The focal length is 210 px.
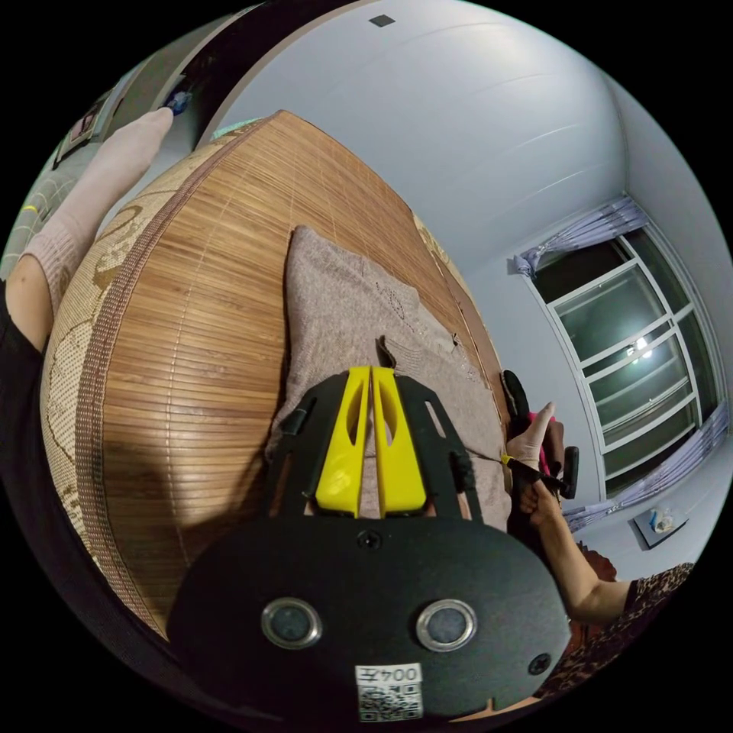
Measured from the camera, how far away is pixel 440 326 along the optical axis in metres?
0.503

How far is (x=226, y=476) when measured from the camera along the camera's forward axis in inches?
3.81

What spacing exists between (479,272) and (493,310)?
622 millimetres

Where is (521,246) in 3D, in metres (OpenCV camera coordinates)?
(1.960, -1.666, 2.115)

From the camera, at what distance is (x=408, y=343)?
311 millimetres

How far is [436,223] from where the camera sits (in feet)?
5.899

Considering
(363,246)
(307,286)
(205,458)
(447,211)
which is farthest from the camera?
(447,211)

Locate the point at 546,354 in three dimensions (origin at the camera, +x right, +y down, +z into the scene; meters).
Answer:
(1.899, -0.208, 1.878)

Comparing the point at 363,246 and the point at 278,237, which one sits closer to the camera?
the point at 278,237

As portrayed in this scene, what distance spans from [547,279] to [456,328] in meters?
2.625

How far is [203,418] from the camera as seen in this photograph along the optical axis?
0.099 m

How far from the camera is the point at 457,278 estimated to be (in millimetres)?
1419

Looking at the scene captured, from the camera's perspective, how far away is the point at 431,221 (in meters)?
1.767

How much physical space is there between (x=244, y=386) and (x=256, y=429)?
1.12 inches

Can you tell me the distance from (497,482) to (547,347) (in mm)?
2237

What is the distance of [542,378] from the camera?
1.859 meters

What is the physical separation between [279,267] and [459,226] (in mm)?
2426

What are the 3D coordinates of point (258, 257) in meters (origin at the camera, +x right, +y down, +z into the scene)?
(-0.103, -0.106, 0.165)

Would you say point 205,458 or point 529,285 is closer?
point 205,458

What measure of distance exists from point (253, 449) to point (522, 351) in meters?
2.608

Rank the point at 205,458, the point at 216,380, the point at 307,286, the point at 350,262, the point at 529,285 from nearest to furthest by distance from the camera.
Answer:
1. the point at 205,458
2. the point at 216,380
3. the point at 307,286
4. the point at 350,262
5. the point at 529,285

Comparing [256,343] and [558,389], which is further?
[558,389]

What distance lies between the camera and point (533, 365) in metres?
1.942
